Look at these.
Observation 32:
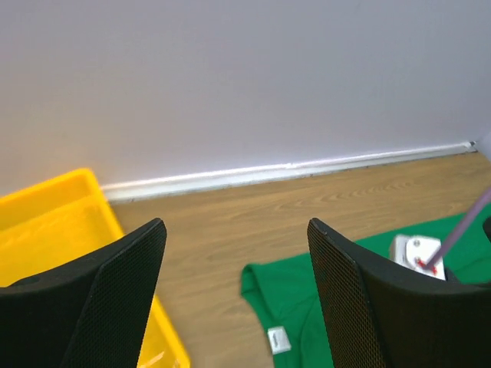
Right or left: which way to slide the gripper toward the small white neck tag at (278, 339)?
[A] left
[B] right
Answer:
[B]
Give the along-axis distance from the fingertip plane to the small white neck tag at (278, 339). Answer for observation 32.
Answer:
2.2 centimetres
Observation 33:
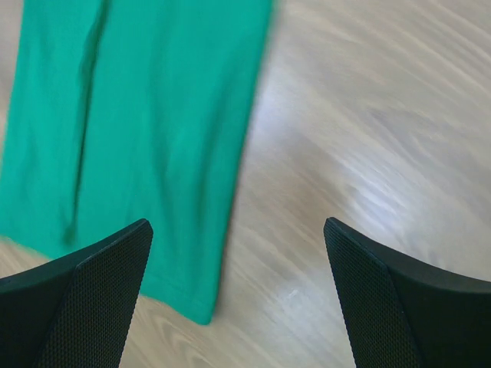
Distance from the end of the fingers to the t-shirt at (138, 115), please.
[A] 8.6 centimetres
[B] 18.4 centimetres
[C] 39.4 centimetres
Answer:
[B]
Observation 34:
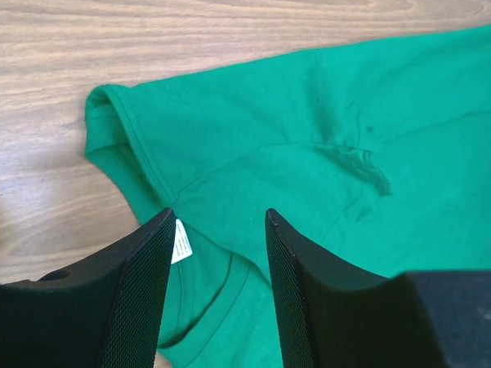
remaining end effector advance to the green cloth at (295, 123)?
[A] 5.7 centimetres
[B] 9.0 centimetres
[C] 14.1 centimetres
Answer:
[C]
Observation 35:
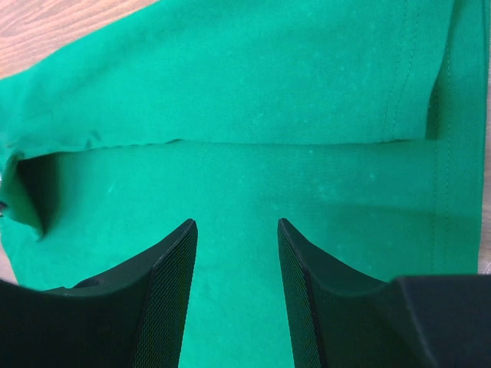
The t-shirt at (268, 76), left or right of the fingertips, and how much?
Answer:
right by 2.0 centimetres
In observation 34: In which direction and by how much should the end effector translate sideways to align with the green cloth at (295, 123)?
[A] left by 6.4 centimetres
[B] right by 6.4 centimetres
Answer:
[B]
